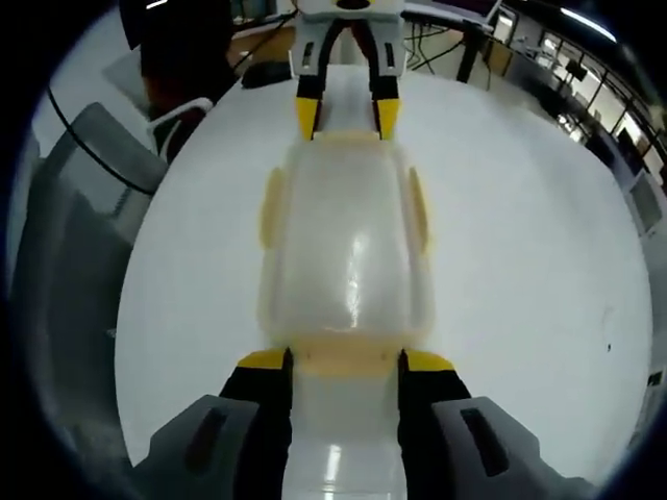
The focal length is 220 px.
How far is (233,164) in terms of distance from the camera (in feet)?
0.626

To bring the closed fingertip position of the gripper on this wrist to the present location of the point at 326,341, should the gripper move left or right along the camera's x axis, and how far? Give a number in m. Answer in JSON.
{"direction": "left", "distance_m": 0.021}

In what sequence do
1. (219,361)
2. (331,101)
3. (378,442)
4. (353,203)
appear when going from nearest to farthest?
1. (378,442)
2. (219,361)
3. (353,203)
4. (331,101)

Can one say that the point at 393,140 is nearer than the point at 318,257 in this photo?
No

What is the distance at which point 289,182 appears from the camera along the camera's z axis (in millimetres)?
176

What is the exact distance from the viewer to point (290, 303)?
13.7 centimetres

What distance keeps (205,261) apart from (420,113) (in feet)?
0.936

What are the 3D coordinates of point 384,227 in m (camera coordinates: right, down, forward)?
(0.030, -0.019, 0.158)

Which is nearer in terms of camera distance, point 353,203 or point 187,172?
point 353,203

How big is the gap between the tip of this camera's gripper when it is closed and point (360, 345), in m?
0.002

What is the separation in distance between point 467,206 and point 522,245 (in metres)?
0.066

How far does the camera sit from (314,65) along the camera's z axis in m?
0.133

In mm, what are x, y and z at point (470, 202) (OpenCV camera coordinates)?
(113, -45, 169)

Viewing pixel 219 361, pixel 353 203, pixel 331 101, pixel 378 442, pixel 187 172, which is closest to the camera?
pixel 378 442

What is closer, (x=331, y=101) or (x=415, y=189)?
(x=415, y=189)

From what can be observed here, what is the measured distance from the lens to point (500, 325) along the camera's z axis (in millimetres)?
127

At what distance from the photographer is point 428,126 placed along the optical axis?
8.34 inches

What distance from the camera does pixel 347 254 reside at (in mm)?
150

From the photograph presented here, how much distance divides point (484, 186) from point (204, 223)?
0.854 feet

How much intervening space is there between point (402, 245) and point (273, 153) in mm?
149

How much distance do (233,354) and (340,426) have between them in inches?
3.27

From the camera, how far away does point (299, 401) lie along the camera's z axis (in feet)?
0.369

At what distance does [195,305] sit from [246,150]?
160 mm

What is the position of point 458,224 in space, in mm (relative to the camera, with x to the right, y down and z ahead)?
(93, -23, 160)

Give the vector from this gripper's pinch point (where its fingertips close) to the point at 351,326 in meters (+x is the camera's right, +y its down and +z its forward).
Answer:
(-0.006, -0.011, 0.003)

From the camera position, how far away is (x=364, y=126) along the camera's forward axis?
0.208m

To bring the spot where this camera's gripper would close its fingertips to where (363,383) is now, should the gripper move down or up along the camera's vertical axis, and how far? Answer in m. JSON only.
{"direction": "down", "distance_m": 0.024}
